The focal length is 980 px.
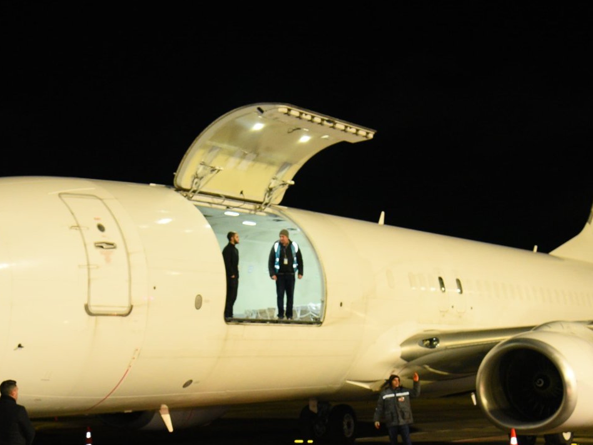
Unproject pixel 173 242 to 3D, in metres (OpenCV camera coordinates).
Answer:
(-1.41, 0.23, 11.12)

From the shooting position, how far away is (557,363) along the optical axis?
12487mm

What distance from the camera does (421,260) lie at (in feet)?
52.8

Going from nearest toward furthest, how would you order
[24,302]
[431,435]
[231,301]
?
1. [24,302]
2. [231,301]
3. [431,435]

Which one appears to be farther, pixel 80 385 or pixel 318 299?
pixel 318 299

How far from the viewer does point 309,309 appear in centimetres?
1303

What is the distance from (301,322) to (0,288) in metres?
4.61

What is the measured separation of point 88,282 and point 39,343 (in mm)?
848

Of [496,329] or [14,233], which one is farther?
[496,329]

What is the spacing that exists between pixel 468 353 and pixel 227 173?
4.66 m

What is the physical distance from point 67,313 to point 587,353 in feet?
22.3

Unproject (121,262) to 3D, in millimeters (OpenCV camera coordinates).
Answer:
(-1881, 428, 10383)

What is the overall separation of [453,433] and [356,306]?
675 cm

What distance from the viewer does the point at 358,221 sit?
1584 centimetres

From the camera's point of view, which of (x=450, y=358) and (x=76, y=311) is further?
(x=450, y=358)

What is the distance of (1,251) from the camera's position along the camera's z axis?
9.51 metres

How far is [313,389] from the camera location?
45.9ft

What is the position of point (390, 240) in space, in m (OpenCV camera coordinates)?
(1.50, 0.29, 15.72)

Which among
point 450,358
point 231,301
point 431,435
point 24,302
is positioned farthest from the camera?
point 431,435

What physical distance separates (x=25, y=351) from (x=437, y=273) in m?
8.53

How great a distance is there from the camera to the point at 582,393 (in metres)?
12.3

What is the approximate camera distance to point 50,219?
10.1 meters

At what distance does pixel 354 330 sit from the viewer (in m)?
13.8
